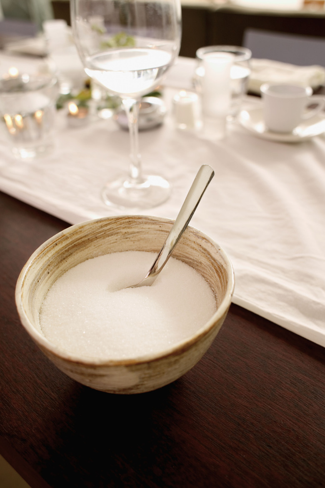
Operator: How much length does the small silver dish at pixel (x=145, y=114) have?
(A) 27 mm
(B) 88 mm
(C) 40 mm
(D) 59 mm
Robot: D
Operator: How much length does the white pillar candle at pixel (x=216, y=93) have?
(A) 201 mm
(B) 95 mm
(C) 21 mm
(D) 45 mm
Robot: B
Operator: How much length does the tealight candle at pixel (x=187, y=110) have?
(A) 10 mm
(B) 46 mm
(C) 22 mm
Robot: B
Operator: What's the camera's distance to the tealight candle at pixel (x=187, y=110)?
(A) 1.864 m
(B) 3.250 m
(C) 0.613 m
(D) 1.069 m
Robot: C
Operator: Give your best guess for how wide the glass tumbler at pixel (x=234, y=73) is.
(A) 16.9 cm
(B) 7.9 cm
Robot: B
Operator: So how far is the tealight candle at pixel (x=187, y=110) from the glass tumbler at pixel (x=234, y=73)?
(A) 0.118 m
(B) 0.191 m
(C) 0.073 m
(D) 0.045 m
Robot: C
